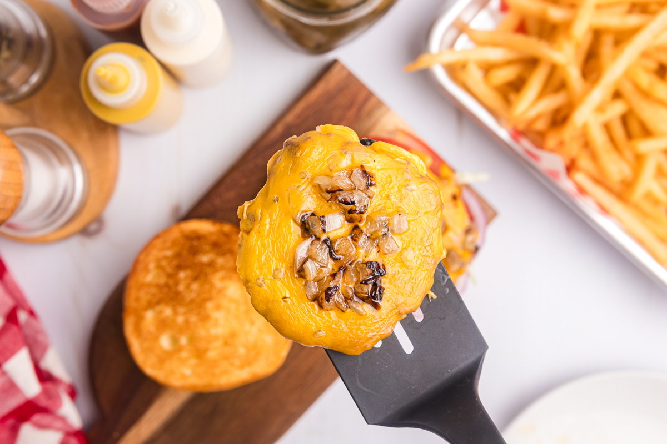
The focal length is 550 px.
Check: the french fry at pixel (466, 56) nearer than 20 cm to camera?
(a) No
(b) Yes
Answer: (a)
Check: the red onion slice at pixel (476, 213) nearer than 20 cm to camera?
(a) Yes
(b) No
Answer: (b)
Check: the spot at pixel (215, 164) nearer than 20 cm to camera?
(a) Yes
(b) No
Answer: (b)
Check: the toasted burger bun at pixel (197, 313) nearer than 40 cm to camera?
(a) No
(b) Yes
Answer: (b)
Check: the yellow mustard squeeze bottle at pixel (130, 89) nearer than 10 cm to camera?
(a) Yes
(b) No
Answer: (b)
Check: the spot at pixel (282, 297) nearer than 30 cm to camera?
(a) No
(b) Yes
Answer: (b)
